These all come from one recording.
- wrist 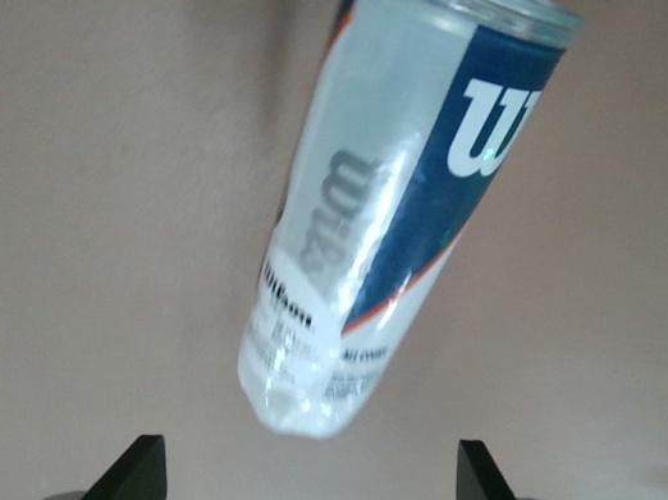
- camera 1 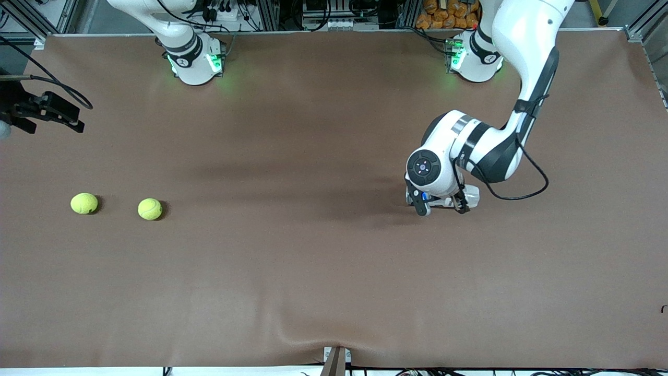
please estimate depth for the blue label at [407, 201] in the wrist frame Approximately 6 inches.
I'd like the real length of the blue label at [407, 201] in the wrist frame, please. Approximately 4 inches.
